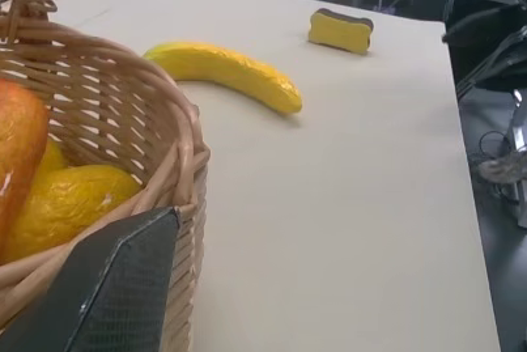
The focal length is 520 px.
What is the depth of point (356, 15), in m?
0.723
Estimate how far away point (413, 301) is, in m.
0.277
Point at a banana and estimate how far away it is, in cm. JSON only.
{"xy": [186, 59], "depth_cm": 43.8}
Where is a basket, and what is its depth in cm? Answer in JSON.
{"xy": [119, 111], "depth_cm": 24.2}
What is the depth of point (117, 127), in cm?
24.7
